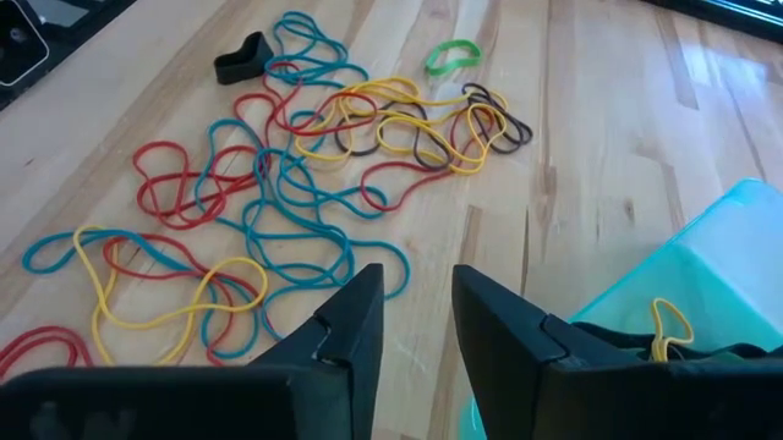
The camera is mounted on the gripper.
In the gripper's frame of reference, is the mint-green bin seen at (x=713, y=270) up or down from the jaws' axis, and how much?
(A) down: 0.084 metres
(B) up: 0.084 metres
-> (A) down: 0.084 metres
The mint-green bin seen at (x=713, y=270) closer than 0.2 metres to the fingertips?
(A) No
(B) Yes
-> (A) No
